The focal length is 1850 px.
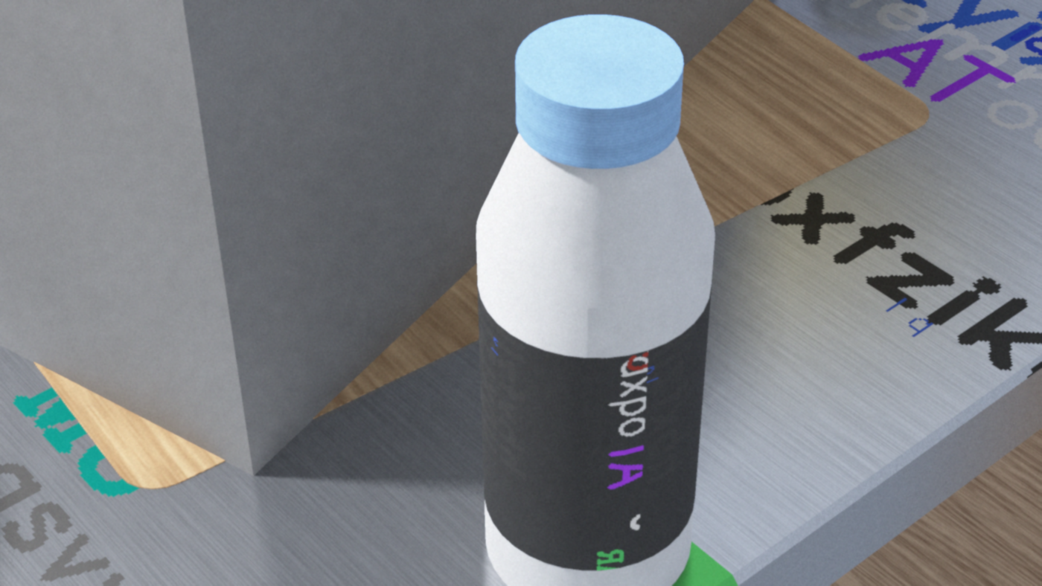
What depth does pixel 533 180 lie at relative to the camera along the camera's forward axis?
0.336 meters

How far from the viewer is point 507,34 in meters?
0.455

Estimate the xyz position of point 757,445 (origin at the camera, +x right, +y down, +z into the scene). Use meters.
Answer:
(0.055, 0.036, 0.435)

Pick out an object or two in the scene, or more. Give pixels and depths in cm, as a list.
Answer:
- bottle (593, 314): 34.0 cm

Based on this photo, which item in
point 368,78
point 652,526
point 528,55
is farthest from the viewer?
point 368,78

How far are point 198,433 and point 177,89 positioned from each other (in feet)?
0.334

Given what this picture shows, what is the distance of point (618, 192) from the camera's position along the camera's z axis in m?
0.332

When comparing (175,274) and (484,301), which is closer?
(484,301)

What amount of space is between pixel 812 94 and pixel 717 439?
14.6 cm

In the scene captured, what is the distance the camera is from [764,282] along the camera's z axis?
1.571 feet

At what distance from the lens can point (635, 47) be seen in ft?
1.094

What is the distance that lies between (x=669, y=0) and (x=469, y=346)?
130mm

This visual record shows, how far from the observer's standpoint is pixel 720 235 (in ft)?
1.620

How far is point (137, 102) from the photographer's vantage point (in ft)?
1.218

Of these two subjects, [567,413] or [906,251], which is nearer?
[567,413]

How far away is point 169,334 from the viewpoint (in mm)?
414

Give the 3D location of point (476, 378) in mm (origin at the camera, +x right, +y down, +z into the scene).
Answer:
(-11, 21, 453)

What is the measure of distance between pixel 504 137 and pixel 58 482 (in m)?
0.140
